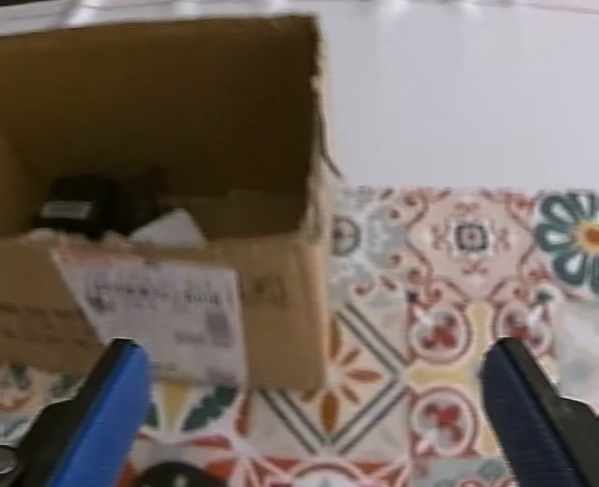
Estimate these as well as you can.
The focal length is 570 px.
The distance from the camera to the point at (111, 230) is 36.3 cm.
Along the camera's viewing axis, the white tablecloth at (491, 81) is 46.5 cm out.
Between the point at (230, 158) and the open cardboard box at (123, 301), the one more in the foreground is the open cardboard box at (123, 301).
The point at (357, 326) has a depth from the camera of 34.5 cm.
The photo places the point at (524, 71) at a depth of 47.0 cm.
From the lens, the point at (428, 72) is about 47.6 cm away.
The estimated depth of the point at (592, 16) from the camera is 51.6 cm.
